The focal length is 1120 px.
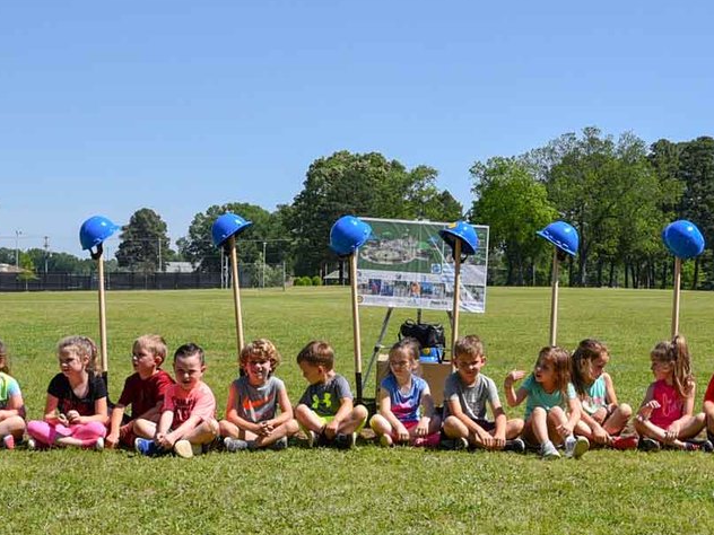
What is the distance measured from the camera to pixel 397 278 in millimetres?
13405

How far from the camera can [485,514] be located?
756cm

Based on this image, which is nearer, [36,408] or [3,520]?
[3,520]

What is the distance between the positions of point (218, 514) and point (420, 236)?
6.55 metres

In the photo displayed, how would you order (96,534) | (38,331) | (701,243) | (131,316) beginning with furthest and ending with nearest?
(131,316) → (38,331) → (701,243) → (96,534)

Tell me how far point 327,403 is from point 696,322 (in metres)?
27.4

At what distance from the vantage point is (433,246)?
13.5 m

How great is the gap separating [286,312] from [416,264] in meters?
29.6

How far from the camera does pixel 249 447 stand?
34.1 ft

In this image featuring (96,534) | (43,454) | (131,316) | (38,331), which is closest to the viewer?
(96,534)

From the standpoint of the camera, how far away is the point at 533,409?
10.6 m

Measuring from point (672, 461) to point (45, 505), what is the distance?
532 centimetres

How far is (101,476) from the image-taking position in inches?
351

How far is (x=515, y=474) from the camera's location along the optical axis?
9.12 metres

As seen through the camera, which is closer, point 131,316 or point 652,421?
point 652,421

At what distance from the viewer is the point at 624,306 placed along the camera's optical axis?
48.1 metres

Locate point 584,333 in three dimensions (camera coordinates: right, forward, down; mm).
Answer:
(5970, 29414, 1734)

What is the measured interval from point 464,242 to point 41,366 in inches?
359

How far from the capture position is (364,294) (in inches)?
528

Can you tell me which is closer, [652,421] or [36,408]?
[652,421]

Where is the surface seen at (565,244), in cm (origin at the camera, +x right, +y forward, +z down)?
(243, 1304, -27)

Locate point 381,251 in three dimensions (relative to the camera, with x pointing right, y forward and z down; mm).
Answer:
(289, 13336, -195)

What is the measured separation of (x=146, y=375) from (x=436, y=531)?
4562 mm
